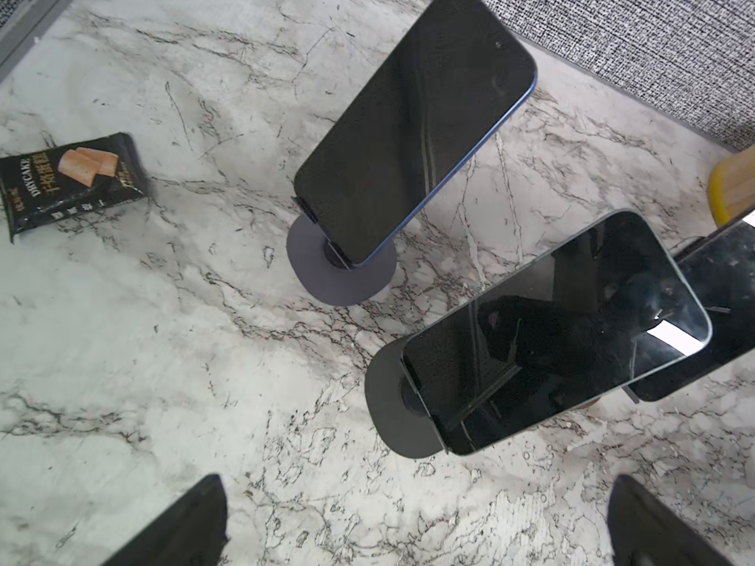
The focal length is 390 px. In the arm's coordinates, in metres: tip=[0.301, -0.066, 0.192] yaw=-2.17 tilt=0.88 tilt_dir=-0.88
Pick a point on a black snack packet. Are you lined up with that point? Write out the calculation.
Black snack packet: pixel (70, 181)
Going straight down, the gripper lands at: (322, 454)
Error right in the image ~ -0.169 m
Error up in the image ~ 0.150 m
Image right, in the arm's axes = (cos(yaw), sin(yaw)) = (cos(-2.17), sin(-2.17)) = (-0.564, -0.826)
Image up, in the arm's axes = (-sin(yaw), cos(yaw)) = (0.826, -0.564)
Move = error right * image right + error up * image up = -0.169 * (-0.564, -0.826) + 0.150 * (0.826, -0.564) = (0.219, 0.055) m
Target = tip + move = (0.301, -0.066) + (0.219, 0.055) = (0.520, -0.011) m
Distance to move = sqrt(0.219**2 + 0.055**2) = 0.226 m
Lined up (within 0.02 m)? 0.226 >= 0.02, so no
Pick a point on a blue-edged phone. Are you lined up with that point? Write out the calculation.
Blue-edged phone: pixel (413, 124)
Going straight down, the gripper lands at: (322, 454)
Error right in the image ~ 0.023 m
Error up in the image ~ 0.160 m
Image right, in the arm's axes = (cos(yaw), sin(yaw)) = (cos(-2.17), sin(-2.17)) = (-0.564, -0.826)
Image up, in the arm's axes = (-sin(yaw), cos(yaw)) = (0.826, -0.564)
Move = error right * image right + error up * image up = 0.023 * (-0.564, -0.826) + 0.160 * (0.826, -0.564) = (0.119, -0.109) m
Target = tip + move = (0.301, -0.066) + (0.119, -0.109) = (0.420, -0.175) m
Distance to move = sqrt(0.119**2 + (-0.109)**2) = 0.161 m
Lined up (within 0.02 m)? 0.161 >= 0.02, so no
